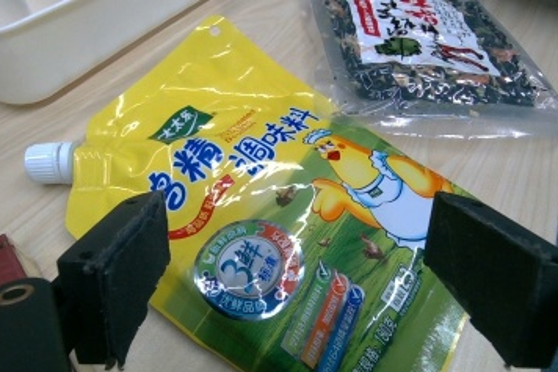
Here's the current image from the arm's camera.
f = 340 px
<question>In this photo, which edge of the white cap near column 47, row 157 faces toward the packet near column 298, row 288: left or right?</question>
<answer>right</answer>
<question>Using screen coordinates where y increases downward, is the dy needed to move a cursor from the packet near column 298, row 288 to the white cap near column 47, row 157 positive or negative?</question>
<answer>negative</answer>
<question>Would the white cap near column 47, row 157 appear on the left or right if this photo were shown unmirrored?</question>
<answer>left</answer>
